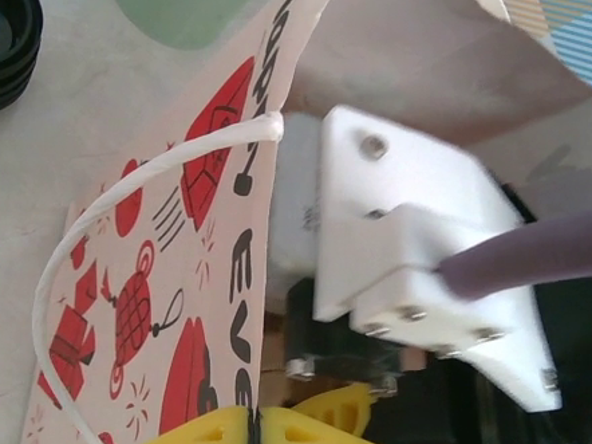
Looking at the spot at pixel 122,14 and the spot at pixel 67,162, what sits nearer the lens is the spot at pixel 67,162.
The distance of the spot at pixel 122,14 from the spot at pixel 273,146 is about thirty-six centimetres.
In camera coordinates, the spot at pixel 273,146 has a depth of ten centimetres.
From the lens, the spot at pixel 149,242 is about fifteen centimetres away.
